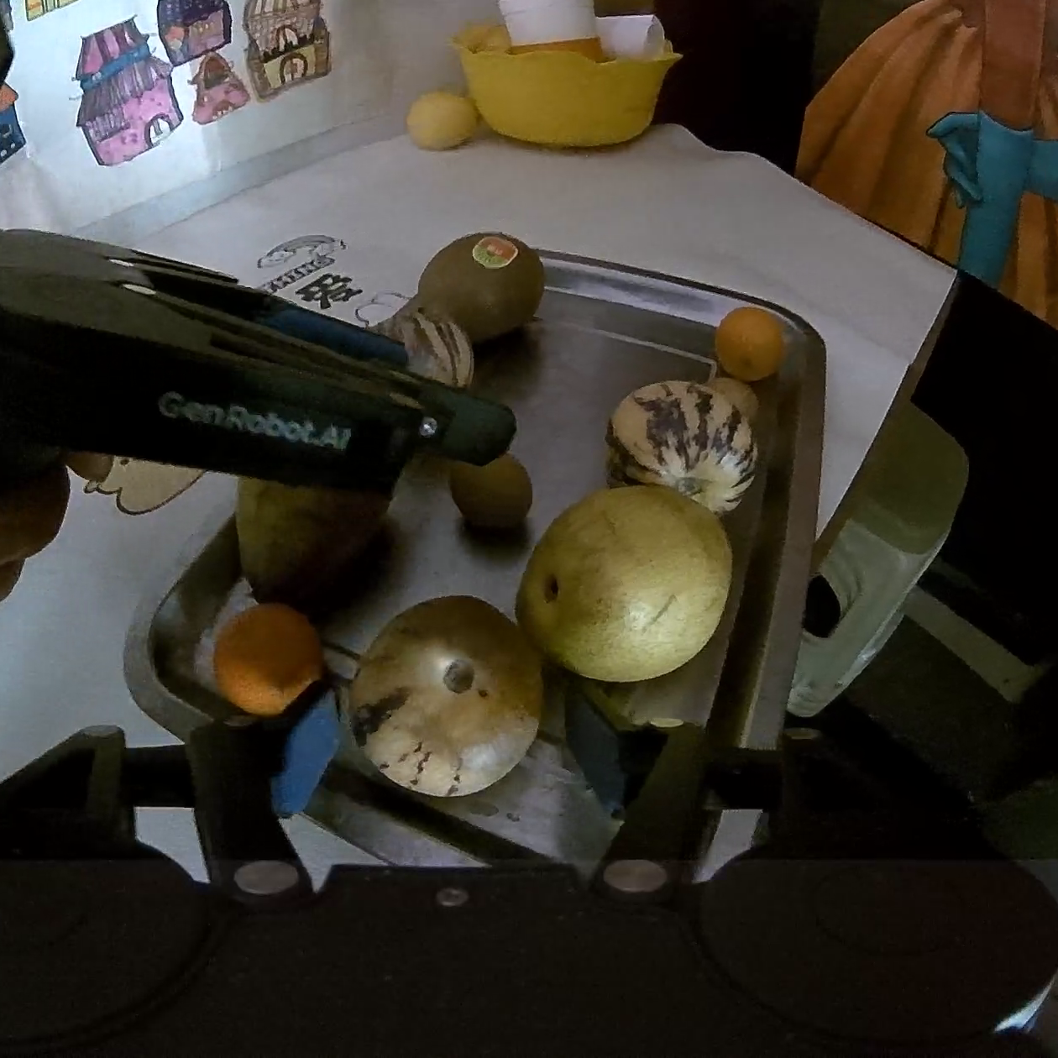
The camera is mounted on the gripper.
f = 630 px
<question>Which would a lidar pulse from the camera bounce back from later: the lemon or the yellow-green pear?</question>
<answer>The lemon</answer>
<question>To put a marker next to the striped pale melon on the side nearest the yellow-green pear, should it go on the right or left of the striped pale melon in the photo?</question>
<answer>Right</answer>
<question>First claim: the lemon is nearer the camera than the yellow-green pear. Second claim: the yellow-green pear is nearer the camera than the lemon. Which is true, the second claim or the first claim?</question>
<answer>The second claim</answer>
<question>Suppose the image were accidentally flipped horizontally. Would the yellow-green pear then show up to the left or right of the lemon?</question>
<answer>Left</answer>
